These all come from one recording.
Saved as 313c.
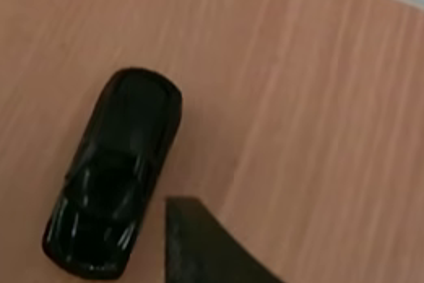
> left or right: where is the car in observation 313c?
left
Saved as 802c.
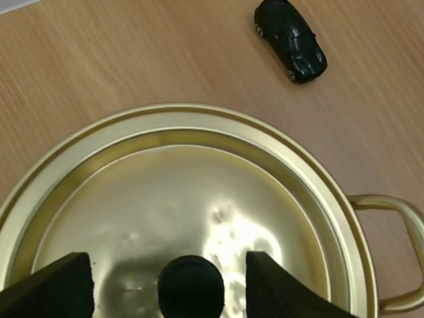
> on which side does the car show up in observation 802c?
right
